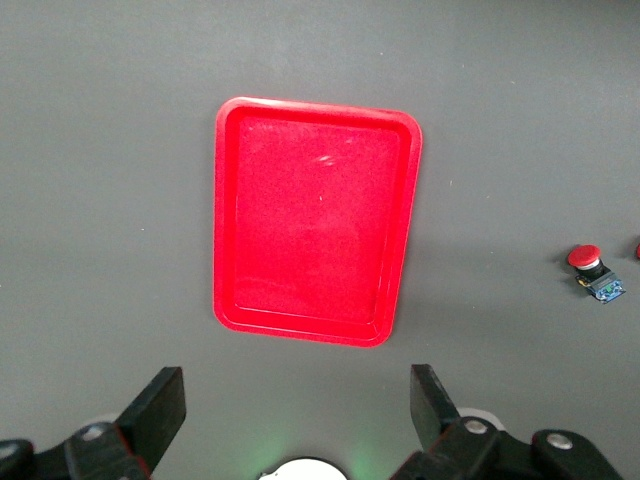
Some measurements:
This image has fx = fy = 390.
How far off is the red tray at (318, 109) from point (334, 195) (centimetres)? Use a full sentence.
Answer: The segment joining point (334, 195) and the red tray at (318, 109) has a length of 11.6 centimetres.
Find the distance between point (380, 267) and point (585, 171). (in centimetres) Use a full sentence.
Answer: The 3D distance between point (380, 267) and point (585, 171) comes to 29.7 centimetres.
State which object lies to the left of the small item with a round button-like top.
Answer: The tray
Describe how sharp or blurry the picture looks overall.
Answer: Mostly sharp and clear
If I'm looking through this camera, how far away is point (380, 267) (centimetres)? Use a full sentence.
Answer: The estimated depth of point (380, 267) from the camera is 56.3 centimetres.
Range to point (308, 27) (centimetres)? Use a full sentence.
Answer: From the viewpoint of this photo, point (308, 27) is 48.3 centimetres away.
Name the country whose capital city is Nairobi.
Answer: Nairobi is the capital of Kenya.
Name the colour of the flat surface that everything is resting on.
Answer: Grey
